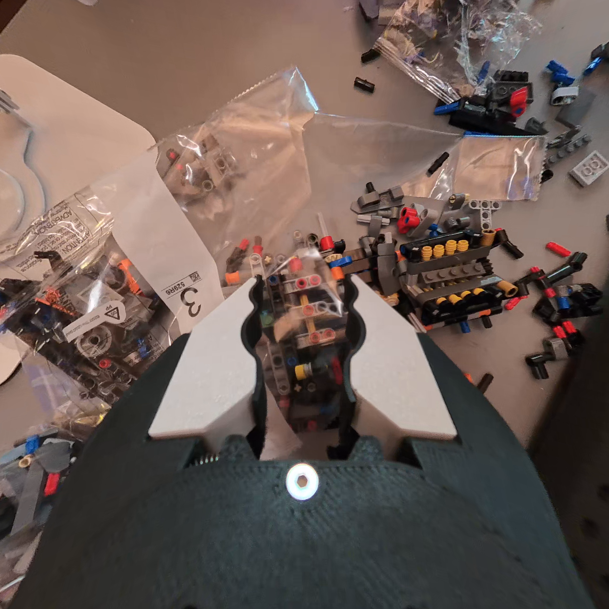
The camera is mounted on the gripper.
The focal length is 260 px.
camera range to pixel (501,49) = 20.5 centimetres
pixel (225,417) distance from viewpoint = 6.5 centimetres
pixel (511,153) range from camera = 19.4 centimetres
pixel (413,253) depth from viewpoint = 15.5 centimetres
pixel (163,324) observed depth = 16.5 centimetres
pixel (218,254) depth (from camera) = 17.6 centimetres
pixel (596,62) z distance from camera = 19.8 centimetres
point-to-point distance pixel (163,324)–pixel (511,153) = 28.0 centimetres
